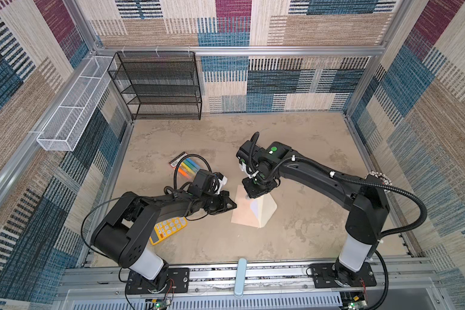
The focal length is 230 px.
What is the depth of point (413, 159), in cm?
82.8
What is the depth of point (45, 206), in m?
0.703
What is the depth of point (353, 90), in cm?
115.3
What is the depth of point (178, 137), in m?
1.137
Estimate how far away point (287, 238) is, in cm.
83.3
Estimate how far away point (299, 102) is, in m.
1.217
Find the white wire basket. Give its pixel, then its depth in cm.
(62, 132), 71.1 cm
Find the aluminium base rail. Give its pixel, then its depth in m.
(293, 281), 0.750 m
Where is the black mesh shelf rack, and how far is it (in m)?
(153, 85), 1.112 m
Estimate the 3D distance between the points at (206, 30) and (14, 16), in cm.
57.2
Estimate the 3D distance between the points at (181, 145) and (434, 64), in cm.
101.0
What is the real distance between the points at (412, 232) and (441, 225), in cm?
14.5
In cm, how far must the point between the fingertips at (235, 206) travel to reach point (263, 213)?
11.1
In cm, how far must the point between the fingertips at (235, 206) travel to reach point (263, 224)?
12.2
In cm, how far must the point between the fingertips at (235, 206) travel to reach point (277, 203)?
16.2
